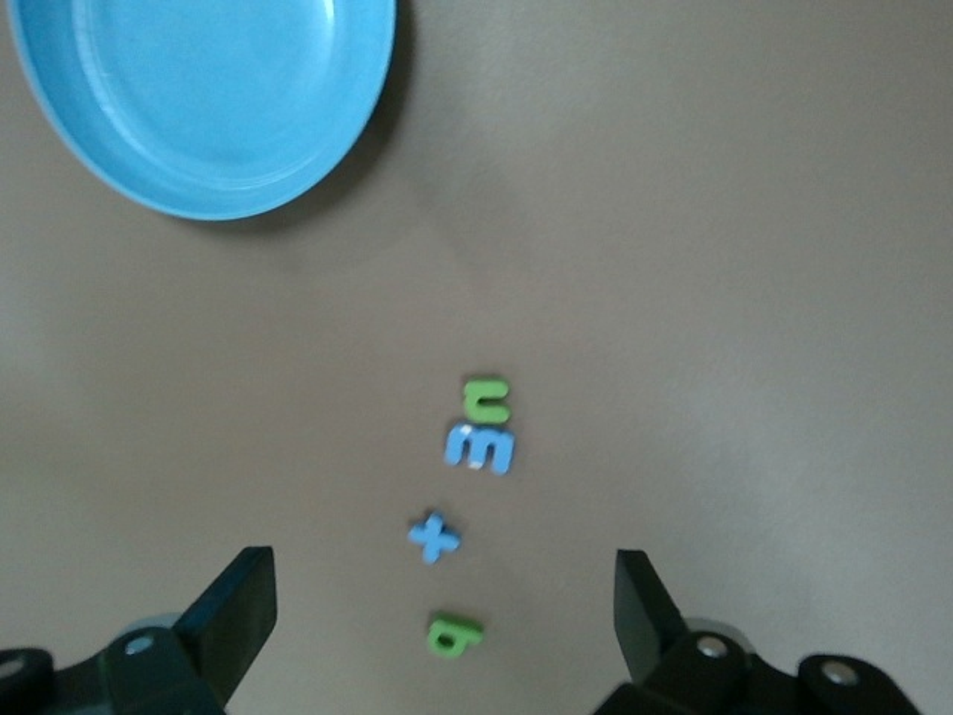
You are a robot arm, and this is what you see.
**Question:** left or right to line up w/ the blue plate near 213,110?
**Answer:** left

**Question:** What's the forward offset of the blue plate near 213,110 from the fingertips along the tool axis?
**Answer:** 0.158 meters

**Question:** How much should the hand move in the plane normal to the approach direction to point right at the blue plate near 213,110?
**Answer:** left: 0.133 meters; up: 0.184 meters

